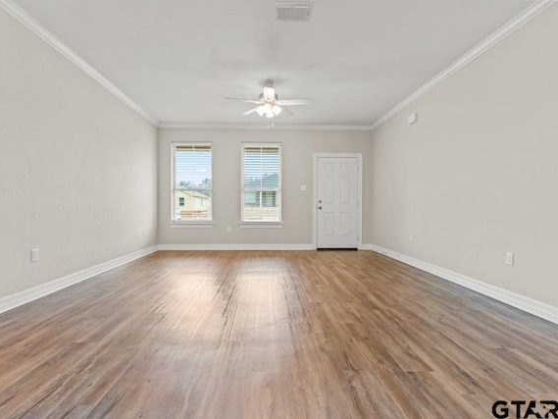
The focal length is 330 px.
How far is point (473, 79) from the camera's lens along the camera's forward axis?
3.79 m

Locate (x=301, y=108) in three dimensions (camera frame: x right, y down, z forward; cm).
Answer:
(41, -186, 603)

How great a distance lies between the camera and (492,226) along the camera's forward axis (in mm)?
3427

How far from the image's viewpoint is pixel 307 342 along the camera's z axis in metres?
2.18

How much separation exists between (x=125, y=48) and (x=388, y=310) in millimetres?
3947

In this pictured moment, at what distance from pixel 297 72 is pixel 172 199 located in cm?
414

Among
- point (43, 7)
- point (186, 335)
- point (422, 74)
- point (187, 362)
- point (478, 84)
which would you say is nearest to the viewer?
point (187, 362)

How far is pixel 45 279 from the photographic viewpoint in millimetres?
3396

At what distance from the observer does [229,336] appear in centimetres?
229

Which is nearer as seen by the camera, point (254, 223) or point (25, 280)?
point (25, 280)

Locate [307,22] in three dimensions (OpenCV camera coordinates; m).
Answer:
(0.28, -1.83, 3.20)

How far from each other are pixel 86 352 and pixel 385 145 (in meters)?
6.08

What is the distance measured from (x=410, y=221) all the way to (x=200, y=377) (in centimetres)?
458

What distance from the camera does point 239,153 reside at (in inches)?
285

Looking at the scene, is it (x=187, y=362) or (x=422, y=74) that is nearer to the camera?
(x=187, y=362)

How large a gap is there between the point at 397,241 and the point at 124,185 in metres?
4.84

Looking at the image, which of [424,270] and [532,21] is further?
[424,270]

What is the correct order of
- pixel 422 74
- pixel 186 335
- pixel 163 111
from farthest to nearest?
pixel 163 111 → pixel 422 74 → pixel 186 335

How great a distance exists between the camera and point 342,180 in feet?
24.2

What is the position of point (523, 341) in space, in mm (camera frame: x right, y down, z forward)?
(1648, 894, 2231)

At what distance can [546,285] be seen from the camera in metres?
2.77

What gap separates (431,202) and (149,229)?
17.1 ft

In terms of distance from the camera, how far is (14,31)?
297 cm
